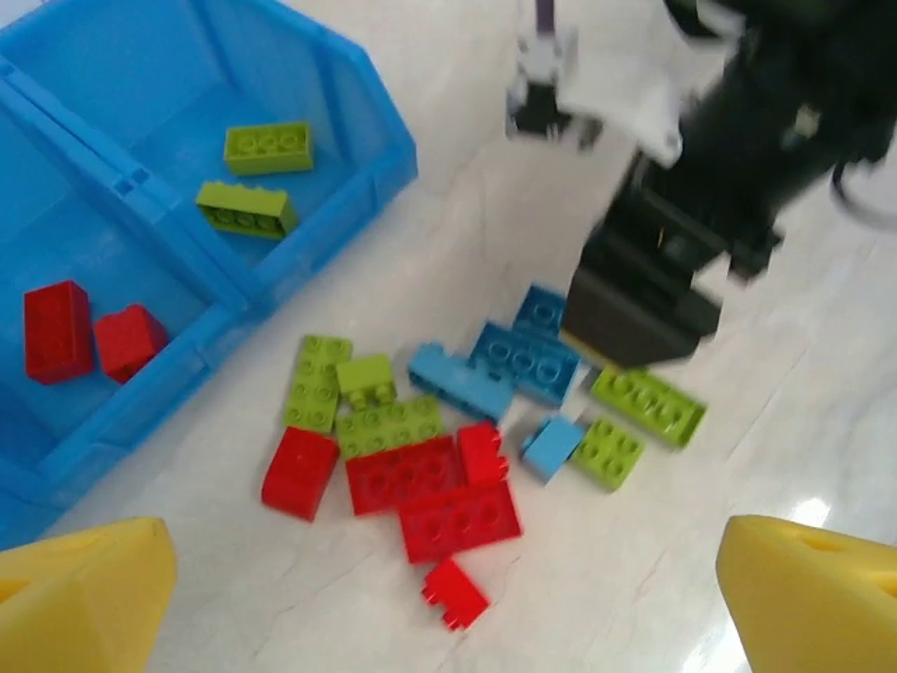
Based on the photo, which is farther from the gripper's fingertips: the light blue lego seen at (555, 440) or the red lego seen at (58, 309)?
the red lego
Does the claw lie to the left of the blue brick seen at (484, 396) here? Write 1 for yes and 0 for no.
1
